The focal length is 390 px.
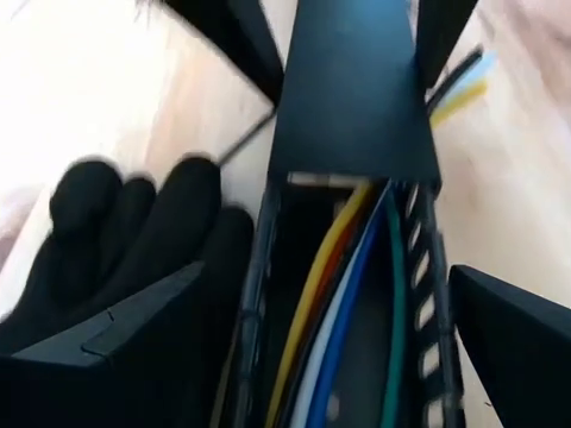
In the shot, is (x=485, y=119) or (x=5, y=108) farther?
(x=5, y=108)

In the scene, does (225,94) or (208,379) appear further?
(225,94)

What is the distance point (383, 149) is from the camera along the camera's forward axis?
0.11 m

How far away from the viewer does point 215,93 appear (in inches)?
8.43

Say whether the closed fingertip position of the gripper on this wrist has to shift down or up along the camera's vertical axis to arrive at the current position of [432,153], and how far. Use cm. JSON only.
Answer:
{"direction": "up", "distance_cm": 3.8}

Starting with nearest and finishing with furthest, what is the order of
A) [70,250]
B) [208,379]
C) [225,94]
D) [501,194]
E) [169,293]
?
[169,293] → [208,379] → [70,250] → [501,194] → [225,94]

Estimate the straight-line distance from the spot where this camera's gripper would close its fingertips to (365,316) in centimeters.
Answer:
2.5

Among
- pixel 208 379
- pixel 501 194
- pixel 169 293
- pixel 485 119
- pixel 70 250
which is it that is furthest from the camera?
pixel 485 119

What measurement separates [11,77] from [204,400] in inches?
9.03

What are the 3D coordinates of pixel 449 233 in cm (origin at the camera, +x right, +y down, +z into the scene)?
(6.6, 0.8, 15.3)

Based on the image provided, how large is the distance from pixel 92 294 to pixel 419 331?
105mm

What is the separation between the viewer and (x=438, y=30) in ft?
0.40

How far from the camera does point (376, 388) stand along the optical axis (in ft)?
0.38

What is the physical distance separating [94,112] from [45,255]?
0.10m

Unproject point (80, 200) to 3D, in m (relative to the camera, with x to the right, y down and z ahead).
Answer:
(-0.077, -0.005, 0.148)

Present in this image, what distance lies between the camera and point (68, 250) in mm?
137

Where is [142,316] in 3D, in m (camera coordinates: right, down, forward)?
(-0.027, 0.019, 0.072)

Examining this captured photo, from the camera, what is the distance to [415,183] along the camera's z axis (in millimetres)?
109

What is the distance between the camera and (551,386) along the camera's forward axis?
68 mm

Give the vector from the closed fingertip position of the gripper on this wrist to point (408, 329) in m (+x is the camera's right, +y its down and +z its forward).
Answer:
(0.023, 0.015, 0.006)

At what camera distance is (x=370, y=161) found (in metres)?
0.11

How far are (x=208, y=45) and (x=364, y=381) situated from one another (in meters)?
0.21

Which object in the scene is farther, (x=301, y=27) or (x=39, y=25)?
(x=39, y=25)

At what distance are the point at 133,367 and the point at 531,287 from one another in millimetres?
136

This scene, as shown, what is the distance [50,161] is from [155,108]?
57 mm

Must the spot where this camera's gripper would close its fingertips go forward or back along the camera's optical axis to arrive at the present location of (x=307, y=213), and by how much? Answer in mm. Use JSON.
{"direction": "forward", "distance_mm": 41}

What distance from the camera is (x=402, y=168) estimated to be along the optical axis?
0.11 metres
